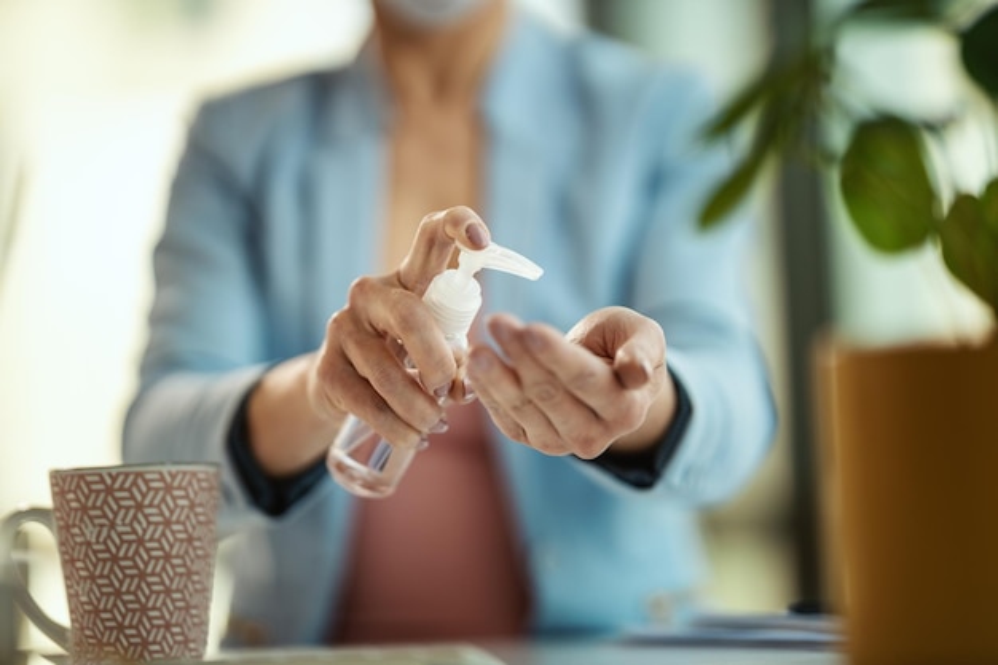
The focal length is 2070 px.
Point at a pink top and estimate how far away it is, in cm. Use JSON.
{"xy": [437, 549], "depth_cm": 162.1}
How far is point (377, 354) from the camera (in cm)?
115.7
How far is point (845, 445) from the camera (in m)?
1.001
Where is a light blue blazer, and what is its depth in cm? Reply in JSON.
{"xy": [549, 206], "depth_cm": 170.8}
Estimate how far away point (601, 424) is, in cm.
108.3
